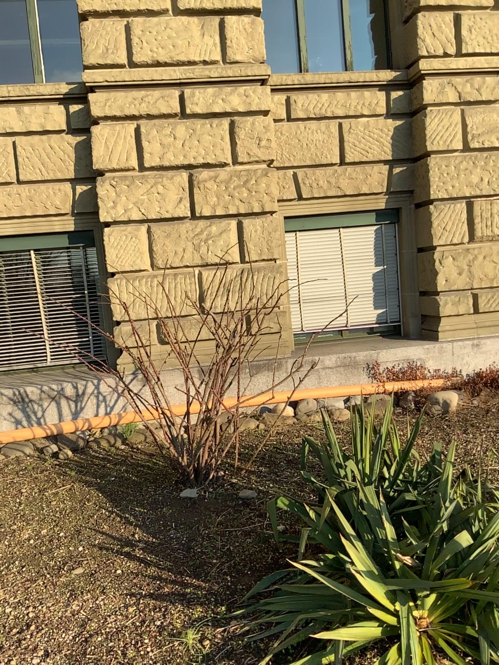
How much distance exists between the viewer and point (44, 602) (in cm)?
255

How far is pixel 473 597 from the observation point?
73.3 inches

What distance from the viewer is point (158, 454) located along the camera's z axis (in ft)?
14.8

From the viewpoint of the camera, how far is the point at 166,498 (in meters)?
3.61

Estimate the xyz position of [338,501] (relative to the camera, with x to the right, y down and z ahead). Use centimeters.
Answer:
(41, 80, 250)

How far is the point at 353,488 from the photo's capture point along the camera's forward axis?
2410mm

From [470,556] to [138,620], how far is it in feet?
4.64

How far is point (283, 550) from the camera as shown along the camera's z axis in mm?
2848

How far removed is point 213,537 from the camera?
9.98ft

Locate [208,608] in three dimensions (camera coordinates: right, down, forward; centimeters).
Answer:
(-18, 124, 242)

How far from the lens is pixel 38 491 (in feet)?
12.9

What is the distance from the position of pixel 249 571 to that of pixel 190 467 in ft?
4.19

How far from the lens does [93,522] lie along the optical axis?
3342 mm

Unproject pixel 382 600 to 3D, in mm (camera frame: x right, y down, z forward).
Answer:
(494, 1016, 2037)
